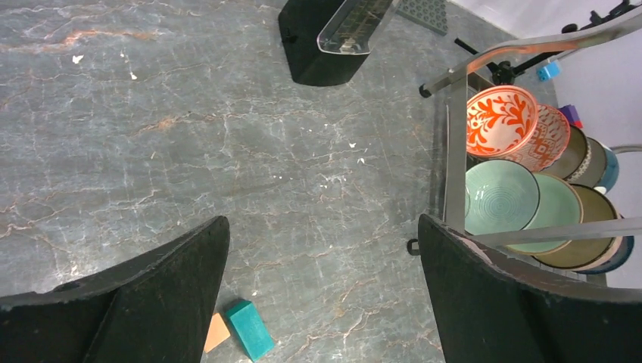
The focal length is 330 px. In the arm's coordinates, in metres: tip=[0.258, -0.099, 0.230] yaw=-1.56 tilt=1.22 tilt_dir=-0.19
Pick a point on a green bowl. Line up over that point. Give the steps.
Green bowl: pixel (502, 190)
Spot straight below the gripper: (221, 254)
Gap right in the image ≈ 0.345 m
Gap up in the image ≈ 0.087 m
Image right, in the arm's axes = (cos(yaw), sin(yaw)) = (cos(-1.56), sin(-1.56)) = (0.011, -1.000)
Image up, in the arm's axes = (-sin(yaw), cos(yaw)) = (1.000, 0.011)
Move = gap right × image right + gap up × image up = 0.345 × (0.011, -1.000) + 0.087 × (1.000, 0.011) = (0.091, -0.344) m
Goal = tip + move = (0.258, -0.099) + (0.091, -0.344) = (0.349, -0.443) m
Distance to move = √(0.091² + (-0.344)²) = 0.356 m
Lined up to begin with (within 0.02 m)? 0.356 ≥ 0.02, so no
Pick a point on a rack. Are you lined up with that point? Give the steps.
Rack: pixel (460, 77)
Spot straight below the gripper: (221, 254)
Gap right in the image ≈ 0.314 m
Gap up in the image ≈ 0.265 m
Image right, in the arm's axes = (cos(yaw), sin(yaw)) = (cos(-1.56), sin(-1.56)) = (0.011, -1.000)
Image up, in the arm's axes = (-sin(yaw), cos(yaw)) = (1.000, 0.011)
Move = gap right × image right + gap up × image up = 0.314 × (0.011, -1.000) + 0.265 × (1.000, 0.011) = (0.268, -0.311) m
Goal = tip + move = (0.258, -0.099) + (0.268, -0.311) = (0.526, -0.410) m
Distance to move = √(0.268² + (-0.311)²) = 0.411 m
Lined up (within 0.02 m)? 0.411 ≥ 0.02, so no
